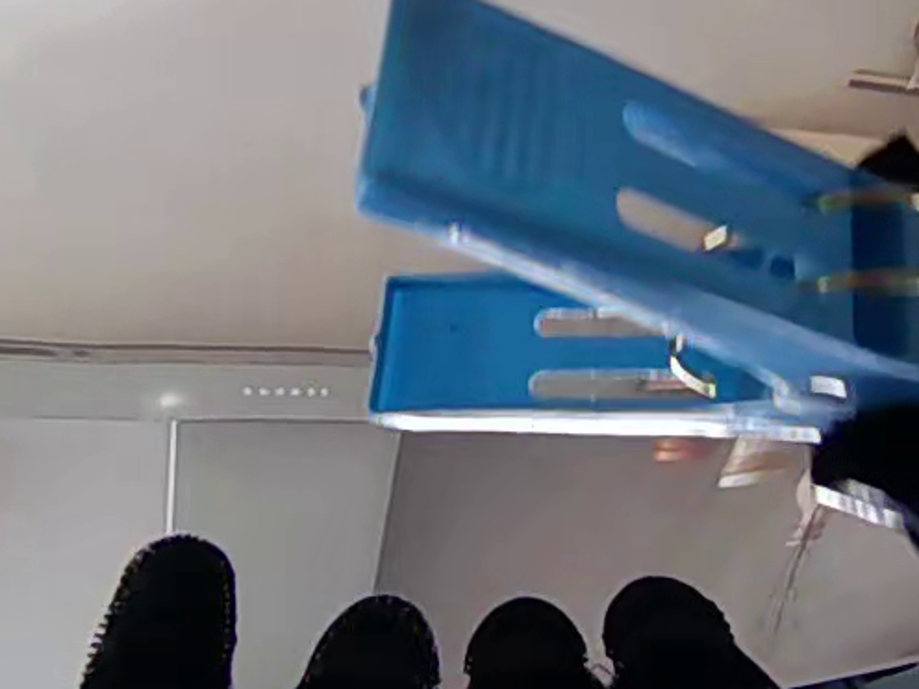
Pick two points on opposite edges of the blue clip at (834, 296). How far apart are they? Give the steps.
Real size ~ 3.7 cm
Edges: (795, 422), (872, 176)
Apparent size = sqrt((872 - 795)**2 + (422 - 176)**2) = 258 px
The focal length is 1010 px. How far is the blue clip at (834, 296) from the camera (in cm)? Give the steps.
Distance = focal length * real size / apparent size = 1010 * 3.7 / 258 = 14.5 cm
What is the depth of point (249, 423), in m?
0.730
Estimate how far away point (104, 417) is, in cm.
67.9
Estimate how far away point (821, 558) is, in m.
1.020
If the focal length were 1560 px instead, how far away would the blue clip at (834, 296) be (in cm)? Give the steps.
Distance = focal length * real size / apparent size = 1560 * 3.7 / 258 = 22.4 cm
